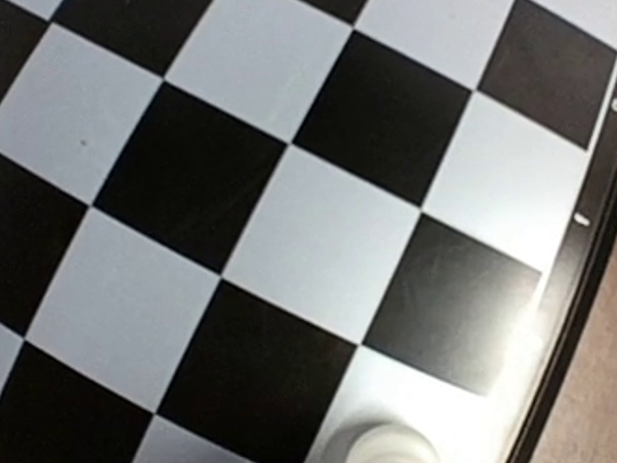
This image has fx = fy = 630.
Q: how far away is the surface at [489, 15] from the camera in this shot
I need it in cm.
A: 14.1
Q: In this picture, how far from the camera is the surface at [392, 303] in cm?
A: 13.0
Q: Depth reading at the surface at [148, 40] in cm?
A: 13.4
Q: Tell me the distance from the viewpoint to the surface at [82, 273]. I need it in cm.
A: 12.6
Q: Camera distance of the surface at [526, 94] in cm?
A: 13.9
Q: Quick check: how far is the surface at [148, 40] from the surface at [586, 288] in cm?
A: 11.5
